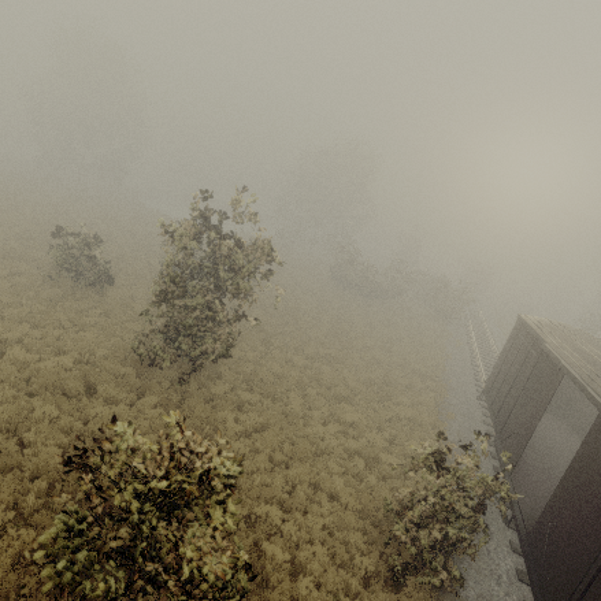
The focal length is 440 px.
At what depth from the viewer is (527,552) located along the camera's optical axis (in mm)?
9815

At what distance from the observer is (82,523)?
574cm

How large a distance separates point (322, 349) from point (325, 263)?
31.3m

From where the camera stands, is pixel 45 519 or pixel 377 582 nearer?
pixel 45 519

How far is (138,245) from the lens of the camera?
3102cm

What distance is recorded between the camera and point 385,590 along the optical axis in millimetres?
9610

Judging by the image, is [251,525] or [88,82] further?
[88,82]

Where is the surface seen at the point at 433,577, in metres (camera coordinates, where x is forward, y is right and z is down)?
(9.70, 2.81, 5.96)

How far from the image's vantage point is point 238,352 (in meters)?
18.6

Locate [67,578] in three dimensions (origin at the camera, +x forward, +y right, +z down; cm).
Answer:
(555, -314, 375)

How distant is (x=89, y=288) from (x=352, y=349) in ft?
46.8

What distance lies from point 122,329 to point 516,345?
15.7 metres

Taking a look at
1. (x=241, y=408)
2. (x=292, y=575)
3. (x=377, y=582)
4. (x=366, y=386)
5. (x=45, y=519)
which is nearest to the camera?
(x=45, y=519)

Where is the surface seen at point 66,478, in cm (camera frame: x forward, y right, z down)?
(935, -531, 404)

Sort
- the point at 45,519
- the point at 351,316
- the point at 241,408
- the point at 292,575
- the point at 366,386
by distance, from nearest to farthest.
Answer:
the point at 45,519 → the point at 292,575 → the point at 241,408 → the point at 366,386 → the point at 351,316

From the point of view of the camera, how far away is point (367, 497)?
11.9 meters

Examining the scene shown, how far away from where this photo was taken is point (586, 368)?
1190 cm

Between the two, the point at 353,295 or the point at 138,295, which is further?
the point at 353,295

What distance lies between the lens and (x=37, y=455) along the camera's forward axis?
31.9ft

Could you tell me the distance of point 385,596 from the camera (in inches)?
368

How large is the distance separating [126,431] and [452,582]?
7.92 meters
